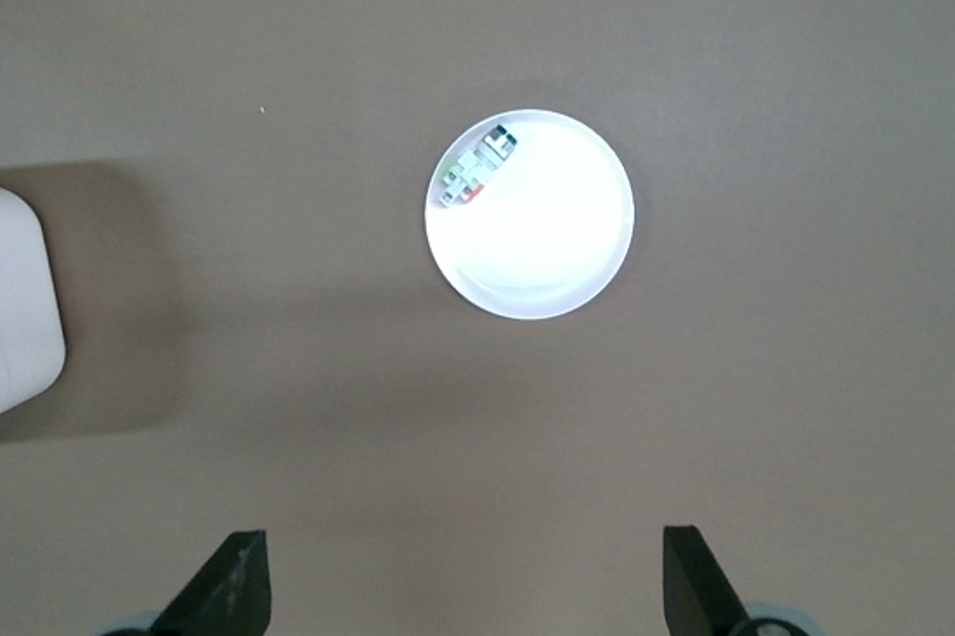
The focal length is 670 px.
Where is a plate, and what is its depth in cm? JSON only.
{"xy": [538, 241], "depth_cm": 60.8}
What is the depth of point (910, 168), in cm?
59.6
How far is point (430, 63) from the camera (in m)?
0.590
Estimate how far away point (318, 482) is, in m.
0.651
